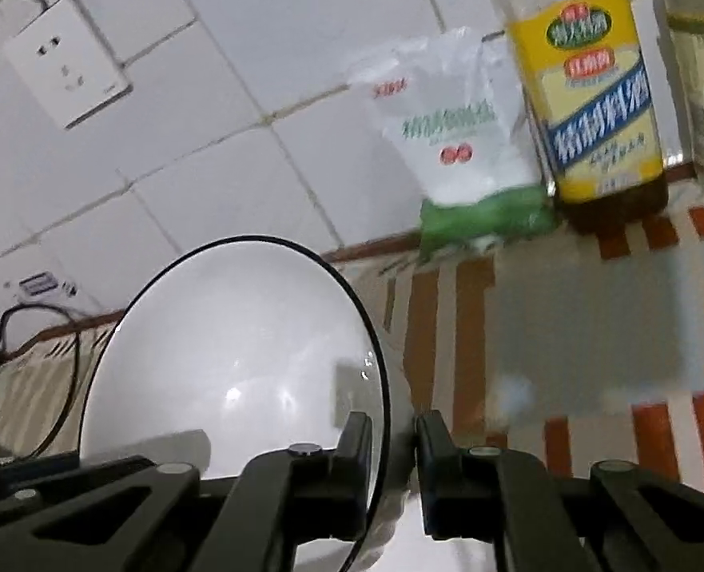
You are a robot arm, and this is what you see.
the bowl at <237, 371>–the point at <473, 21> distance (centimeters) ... 29
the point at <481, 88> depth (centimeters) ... 36
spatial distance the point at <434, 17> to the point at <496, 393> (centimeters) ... 24
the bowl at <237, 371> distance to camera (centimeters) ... 19
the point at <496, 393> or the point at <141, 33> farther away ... point at <141, 33>
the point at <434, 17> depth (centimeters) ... 36
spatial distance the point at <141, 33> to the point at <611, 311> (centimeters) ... 38
